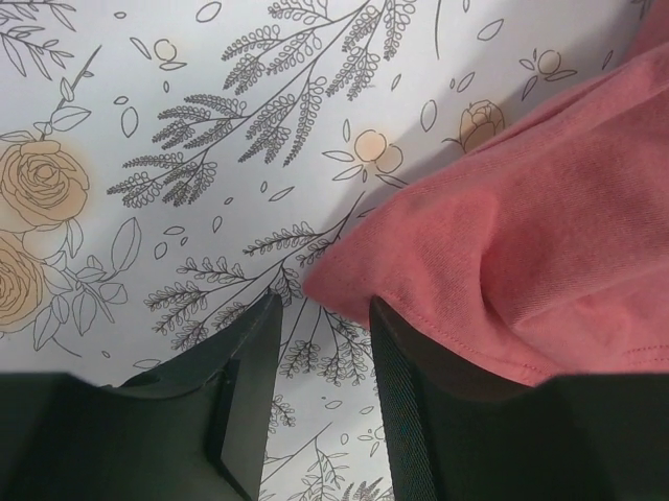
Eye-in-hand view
Prompt: I need to know which of point (482, 31) and point (477, 307) is farther from the camera. Format: JSON
Response: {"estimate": "point (477, 307)"}

Prompt: Quick one: point (91, 305) nearer the lens than point (247, 380)? Format: JSON
Response: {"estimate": false}

Prompt: Is the separation between point (388, 315) and the camera under 24cm? Format: JSON
Response: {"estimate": true}

Prompt: Please estimate how far point (217, 211) lies from point (540, 26). (in cm) Format: JSON
Response: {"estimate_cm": 11.8}

Prompt: What is the depth value of point (217, 211) (cm)? Format: JSON
Response: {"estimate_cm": 13.6}

Prompt: i need the depth for point (540, 26)
(in cm) Format: JSON
Response: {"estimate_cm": 12.7}

Prompt: What's the length of the vector from point (482, 31) to point (91, 305) (cm)? Format: JSON
Response: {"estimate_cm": 15.8}

